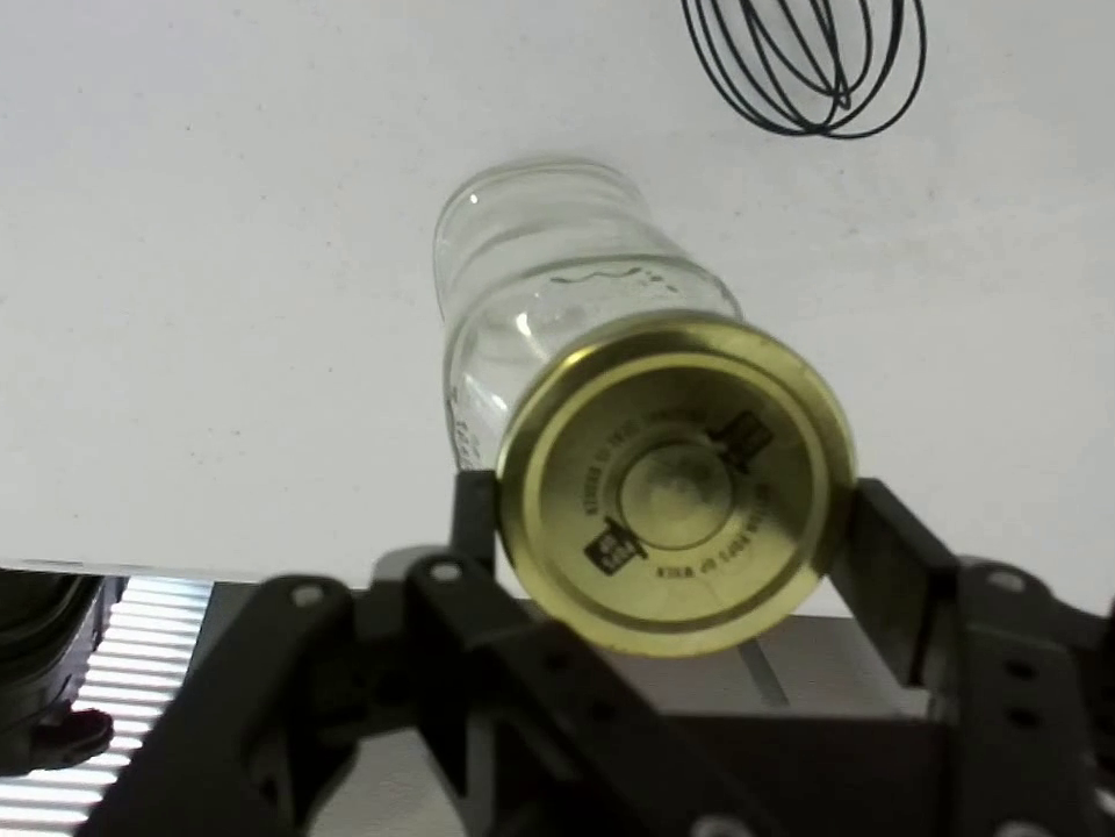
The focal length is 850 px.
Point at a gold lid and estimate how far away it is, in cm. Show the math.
Location: (676, 455)
Edge pixels: (502, 444), (844, 524)
Size in pixels = √((844 - 502)² + (524 - 444)²) = 351 px
Actual size ≈ 6.3 cm
Depth = focal length · actual size / size in pixels = 850 · 6.3 / 351 = 15.3 cm
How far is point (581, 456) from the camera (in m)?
0.15
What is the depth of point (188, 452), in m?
0.37
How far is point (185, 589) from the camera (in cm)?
98.7
